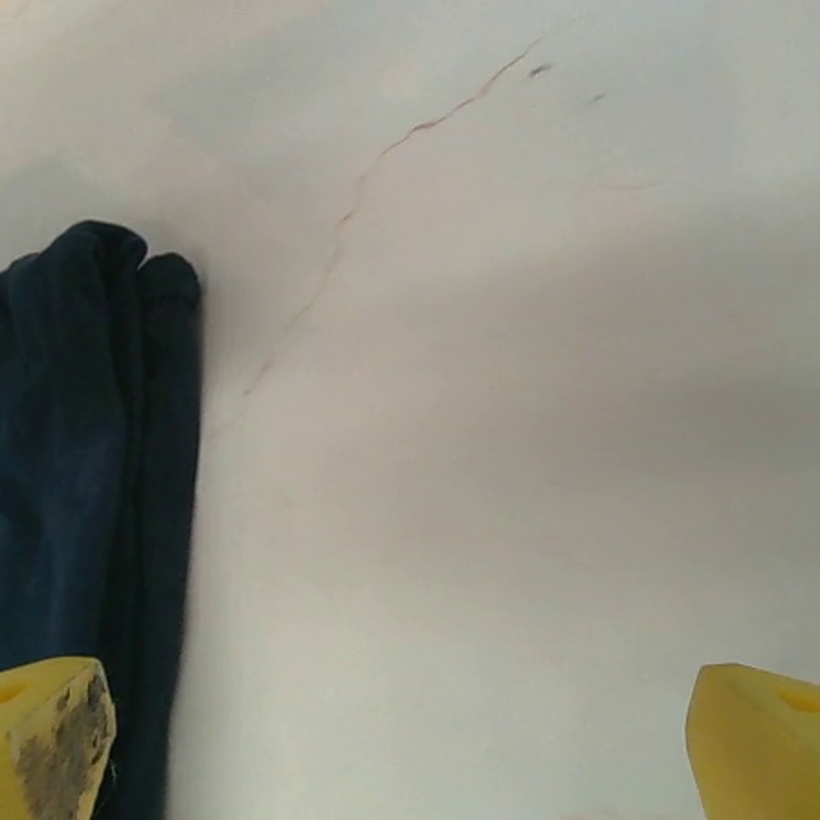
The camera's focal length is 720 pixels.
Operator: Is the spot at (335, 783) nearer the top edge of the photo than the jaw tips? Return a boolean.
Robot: false
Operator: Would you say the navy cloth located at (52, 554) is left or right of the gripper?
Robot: left
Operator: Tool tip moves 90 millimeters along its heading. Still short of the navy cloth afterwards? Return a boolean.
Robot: true
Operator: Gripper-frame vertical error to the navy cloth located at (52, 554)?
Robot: 64 millimeters down
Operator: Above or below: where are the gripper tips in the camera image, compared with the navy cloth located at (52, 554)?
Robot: below
